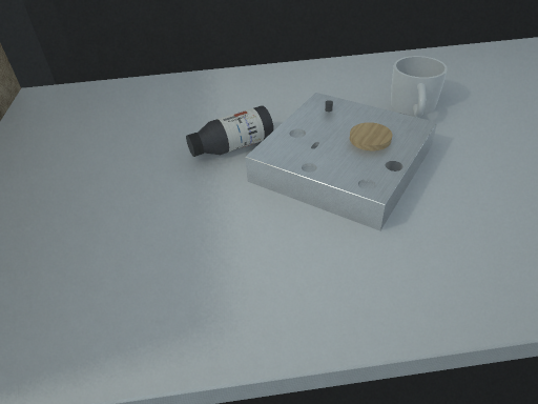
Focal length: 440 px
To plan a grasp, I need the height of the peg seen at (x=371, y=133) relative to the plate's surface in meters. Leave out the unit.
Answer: 0.008
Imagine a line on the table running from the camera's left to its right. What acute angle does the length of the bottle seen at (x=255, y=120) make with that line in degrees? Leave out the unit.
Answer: 28
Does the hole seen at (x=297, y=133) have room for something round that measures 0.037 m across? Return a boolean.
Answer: False
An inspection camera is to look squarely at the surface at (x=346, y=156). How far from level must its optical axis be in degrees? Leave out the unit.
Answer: 90
